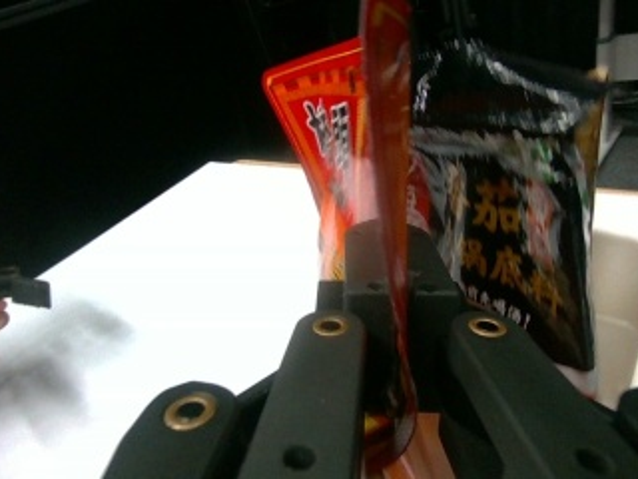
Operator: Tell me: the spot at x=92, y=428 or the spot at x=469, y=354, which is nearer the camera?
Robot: the spot at x=469, y=354
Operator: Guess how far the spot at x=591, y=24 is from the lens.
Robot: 1.72 m
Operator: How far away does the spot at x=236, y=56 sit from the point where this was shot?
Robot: 1.58 m
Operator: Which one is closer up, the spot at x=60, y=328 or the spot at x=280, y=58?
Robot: the spot at x=60, y=328
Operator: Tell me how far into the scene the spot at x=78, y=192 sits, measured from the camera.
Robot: 1.23 m
